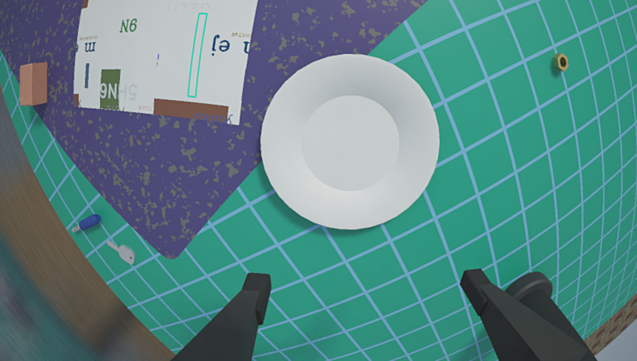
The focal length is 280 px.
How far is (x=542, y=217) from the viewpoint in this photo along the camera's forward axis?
25.0 cm

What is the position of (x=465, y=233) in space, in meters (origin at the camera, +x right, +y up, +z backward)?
(0.151, -0.054, -0.258)

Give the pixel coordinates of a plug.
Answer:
(87, 222)

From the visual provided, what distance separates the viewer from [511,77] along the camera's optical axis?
0.204 meters

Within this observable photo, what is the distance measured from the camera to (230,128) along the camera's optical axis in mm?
230

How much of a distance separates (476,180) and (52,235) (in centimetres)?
69.8

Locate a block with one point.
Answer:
[33, 84]

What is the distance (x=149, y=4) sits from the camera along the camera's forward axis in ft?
0.626

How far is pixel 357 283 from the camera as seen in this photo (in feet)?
0.923

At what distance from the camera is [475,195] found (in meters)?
0.244

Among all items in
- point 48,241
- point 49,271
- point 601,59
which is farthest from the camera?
point 48,241

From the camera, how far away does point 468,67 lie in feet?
0.671

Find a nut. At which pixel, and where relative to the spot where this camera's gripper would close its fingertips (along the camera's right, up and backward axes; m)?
[563,61], offset (0.220, 0.168, -0.063)

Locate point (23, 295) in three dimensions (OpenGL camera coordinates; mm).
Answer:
(-505, -198, -259)

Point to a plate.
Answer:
[350,141]

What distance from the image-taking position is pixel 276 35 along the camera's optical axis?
203 mm

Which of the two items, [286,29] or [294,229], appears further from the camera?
[294,229]

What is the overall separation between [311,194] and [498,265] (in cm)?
23.6

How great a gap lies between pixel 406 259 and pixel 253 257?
15.5cm

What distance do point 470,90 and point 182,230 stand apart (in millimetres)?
309

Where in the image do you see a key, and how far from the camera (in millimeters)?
(124, 252), 281 millimeters

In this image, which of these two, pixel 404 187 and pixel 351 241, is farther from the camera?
pixel 351 241
